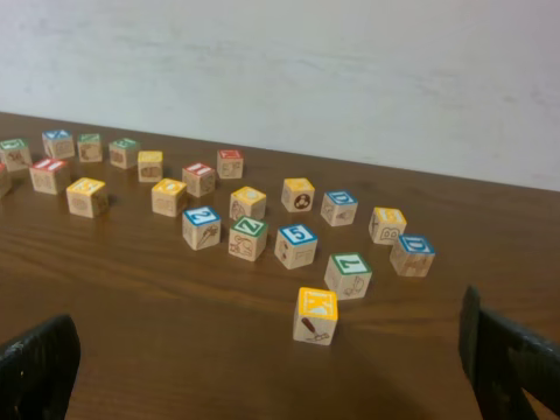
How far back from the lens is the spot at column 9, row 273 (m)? 0.319
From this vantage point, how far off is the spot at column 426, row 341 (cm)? 31.8
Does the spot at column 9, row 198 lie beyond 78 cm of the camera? No
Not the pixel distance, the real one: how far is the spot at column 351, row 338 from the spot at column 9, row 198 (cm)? 39.6
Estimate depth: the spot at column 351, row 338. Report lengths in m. 0.310
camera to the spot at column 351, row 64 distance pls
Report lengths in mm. 549
